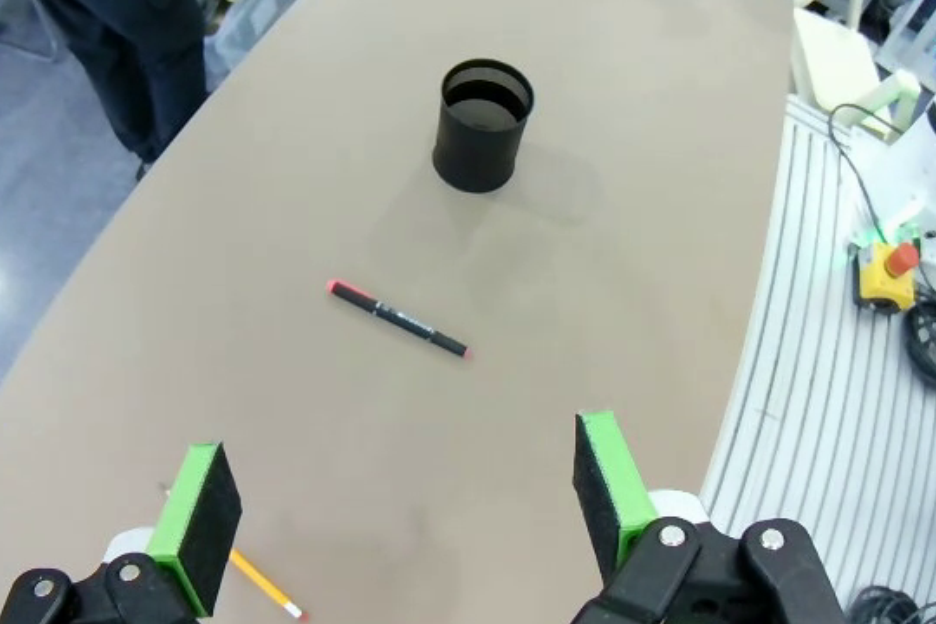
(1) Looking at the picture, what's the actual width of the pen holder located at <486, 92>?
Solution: 71 millimeters
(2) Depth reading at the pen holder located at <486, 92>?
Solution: 566 millimeters
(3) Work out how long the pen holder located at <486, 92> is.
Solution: 124 millimeters
